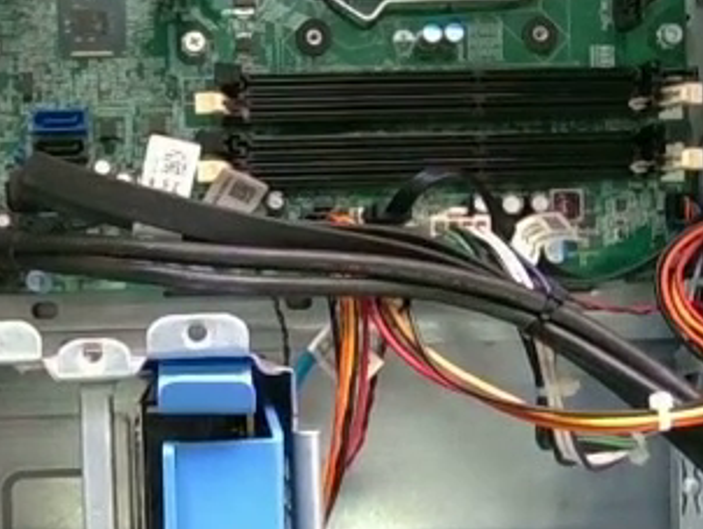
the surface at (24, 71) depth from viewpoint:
29.1 cm
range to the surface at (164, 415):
15.6 cm
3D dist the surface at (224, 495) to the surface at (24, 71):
19.0 cm
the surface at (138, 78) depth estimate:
29.8 cm
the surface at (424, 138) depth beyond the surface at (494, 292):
5.9 cm
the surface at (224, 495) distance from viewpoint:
15.5 cm
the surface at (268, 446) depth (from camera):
15.8 cm
